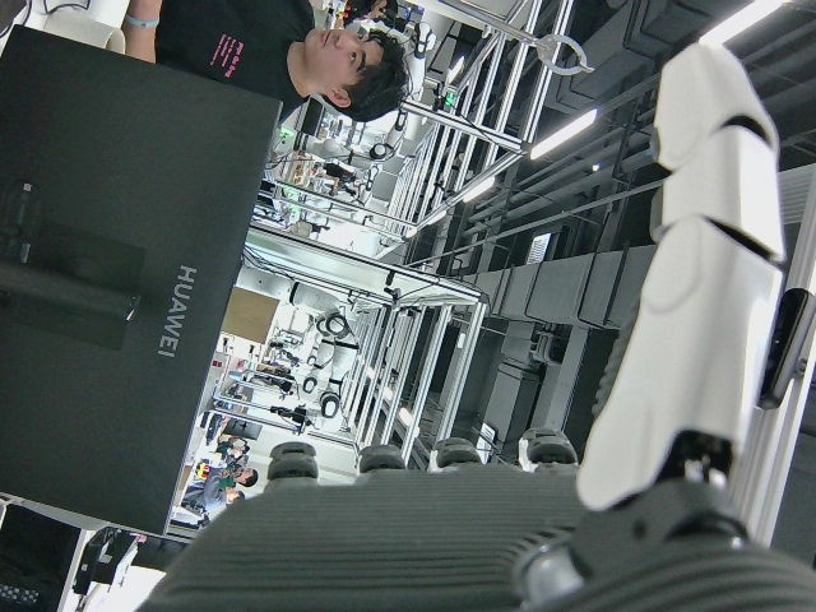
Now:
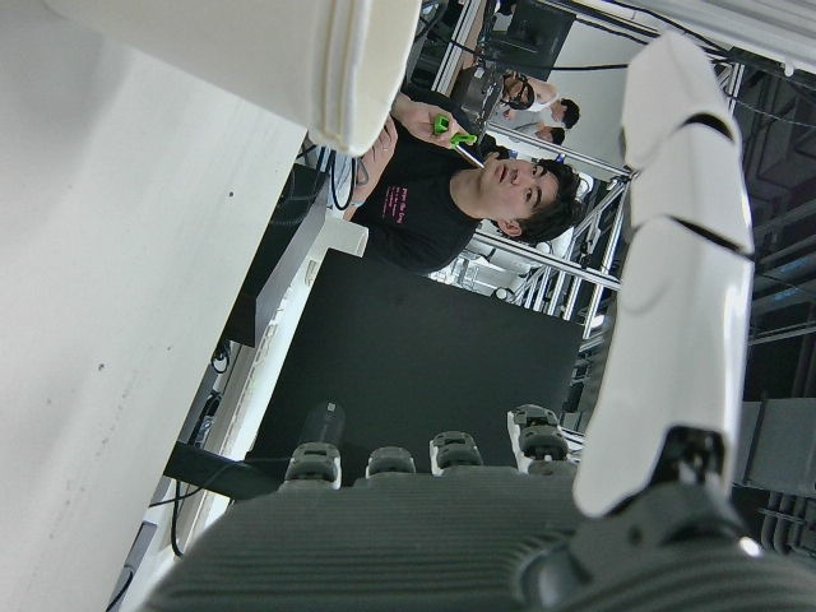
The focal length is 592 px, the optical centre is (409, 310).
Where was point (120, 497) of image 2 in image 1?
out of view
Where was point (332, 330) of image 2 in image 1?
[22, 110]
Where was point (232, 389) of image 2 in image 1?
out of view
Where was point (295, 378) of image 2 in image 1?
out of view
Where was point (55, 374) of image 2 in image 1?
out of view
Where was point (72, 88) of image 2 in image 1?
out of view
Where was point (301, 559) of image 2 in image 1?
on the gripper
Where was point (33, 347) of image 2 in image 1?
out of view
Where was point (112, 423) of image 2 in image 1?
out of view
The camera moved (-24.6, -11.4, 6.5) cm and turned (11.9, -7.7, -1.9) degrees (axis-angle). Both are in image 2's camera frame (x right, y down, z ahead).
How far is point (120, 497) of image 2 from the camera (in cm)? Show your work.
In image 1: out of view, so can't triangulate
Estimated depth ≈ 40.5 cm
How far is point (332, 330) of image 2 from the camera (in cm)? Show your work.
In image 1: (22, 110)
Lens distortion: small
With the camera's turn undone = (22, 110) rotated by (-11.9, 7.7, 1.9) degrees = (145, 239)
Parallax in x = 145 − 332 = -187 px
Pixels from centre = 145 − 409 = -264 px
Depth = (focal length × move right − pixels from centre × move ahead) ÷ parallax = (592 × (-24.6) − (-264) × 6.5) ÷ (-187) = (-14563.2 − (-1716)) ÷ (-187) = -12847.2 ÷ (-187) = 68.7 cm
